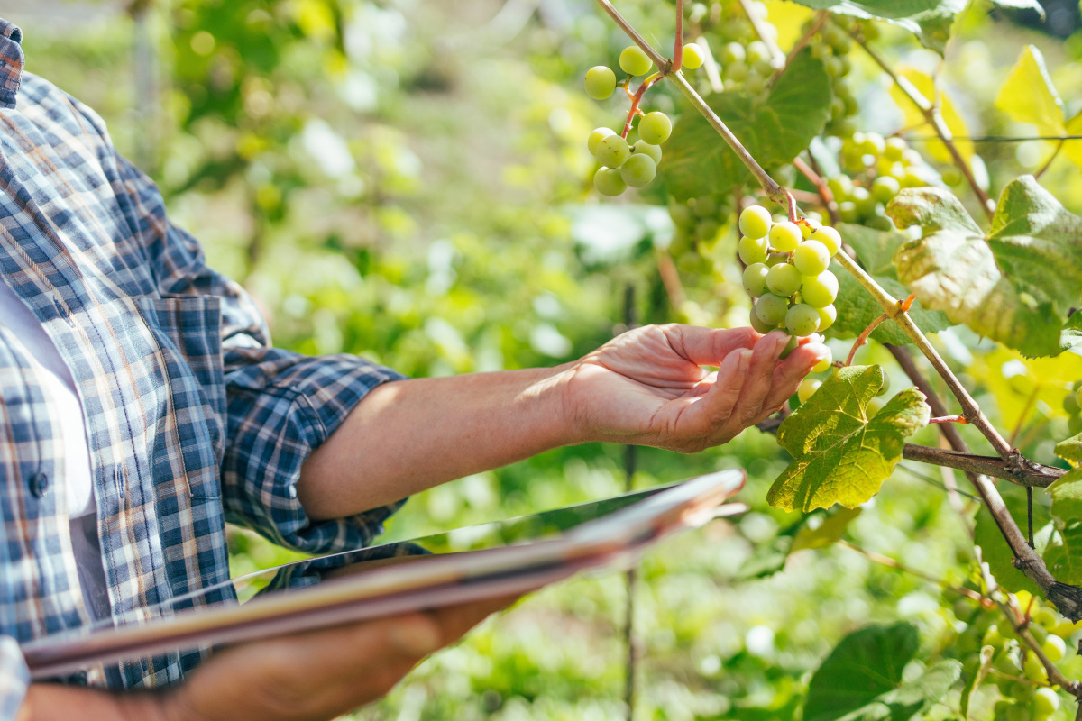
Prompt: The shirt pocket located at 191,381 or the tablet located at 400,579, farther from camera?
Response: shirt pocket

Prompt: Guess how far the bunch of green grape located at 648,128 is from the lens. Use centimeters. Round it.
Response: 49

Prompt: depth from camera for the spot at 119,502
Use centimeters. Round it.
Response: 50

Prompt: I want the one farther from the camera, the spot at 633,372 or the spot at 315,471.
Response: spot at 315,471

